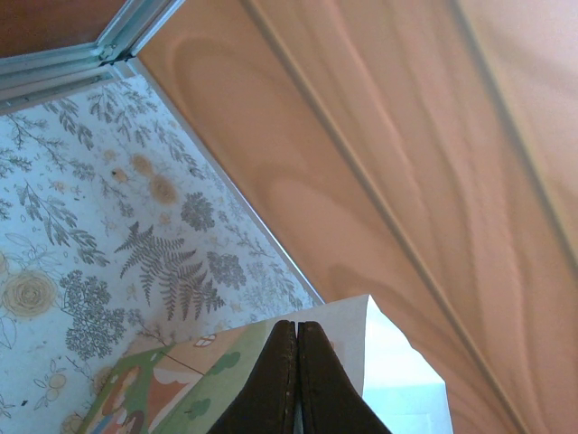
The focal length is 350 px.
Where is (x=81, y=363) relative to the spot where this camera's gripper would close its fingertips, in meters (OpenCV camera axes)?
(-0.187, 0.098, 0.215)

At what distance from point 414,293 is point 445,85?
0.35 m

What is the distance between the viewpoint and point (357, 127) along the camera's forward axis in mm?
502

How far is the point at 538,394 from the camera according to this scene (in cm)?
65.8

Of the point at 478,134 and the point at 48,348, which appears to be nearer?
the point at 48,348

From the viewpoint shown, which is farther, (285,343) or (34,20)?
(34,20)

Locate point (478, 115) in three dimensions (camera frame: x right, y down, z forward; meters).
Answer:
(0.241, -0.129, 0.447)

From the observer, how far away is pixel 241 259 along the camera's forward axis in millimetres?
525

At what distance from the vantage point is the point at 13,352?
0.908 feet

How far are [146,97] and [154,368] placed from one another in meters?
0.37

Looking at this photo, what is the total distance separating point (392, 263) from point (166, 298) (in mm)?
378

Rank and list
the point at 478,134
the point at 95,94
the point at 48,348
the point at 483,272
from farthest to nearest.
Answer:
the point at 483,272
the point at 478,134
the point at 95,94
the point at 48,348

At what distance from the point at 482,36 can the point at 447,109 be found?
0.291 feet

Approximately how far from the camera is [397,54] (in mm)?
438

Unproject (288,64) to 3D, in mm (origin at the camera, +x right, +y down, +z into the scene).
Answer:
(-1, -208, 483)

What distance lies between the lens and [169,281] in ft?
1.35

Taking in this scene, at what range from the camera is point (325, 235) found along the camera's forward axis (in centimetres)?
61.5

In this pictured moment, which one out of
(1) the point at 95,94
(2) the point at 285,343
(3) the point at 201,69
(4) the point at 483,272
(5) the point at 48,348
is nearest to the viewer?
(2) the point at 285,343

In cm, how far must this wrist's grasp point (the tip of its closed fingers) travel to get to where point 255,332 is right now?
14.7

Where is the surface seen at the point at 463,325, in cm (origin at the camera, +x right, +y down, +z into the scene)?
(31.3, 19.5, 62.8)

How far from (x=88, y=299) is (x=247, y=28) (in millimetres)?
387

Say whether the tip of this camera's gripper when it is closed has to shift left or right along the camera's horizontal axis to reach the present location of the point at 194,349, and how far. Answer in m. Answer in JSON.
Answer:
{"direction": "left", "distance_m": 0.072}

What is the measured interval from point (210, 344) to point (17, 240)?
203mm

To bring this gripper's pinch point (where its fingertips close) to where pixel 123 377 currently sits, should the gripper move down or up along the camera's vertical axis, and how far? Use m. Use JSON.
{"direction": "down", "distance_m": 0.107}

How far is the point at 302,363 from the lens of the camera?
0.07 m

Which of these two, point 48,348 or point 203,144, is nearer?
point 48,348

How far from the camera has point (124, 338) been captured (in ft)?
1.14
